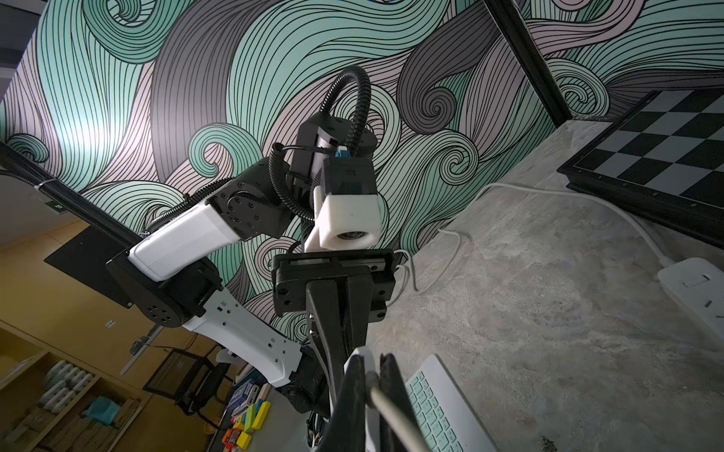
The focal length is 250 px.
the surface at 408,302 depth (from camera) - 23.5 in
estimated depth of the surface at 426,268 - 25.0 in
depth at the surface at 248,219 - 10.6 in
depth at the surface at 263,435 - 26.9 in
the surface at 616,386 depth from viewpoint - 10.4 in
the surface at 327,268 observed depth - 7.9 in
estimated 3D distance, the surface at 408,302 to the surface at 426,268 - 3.7 in
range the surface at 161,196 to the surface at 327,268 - 28.4 in
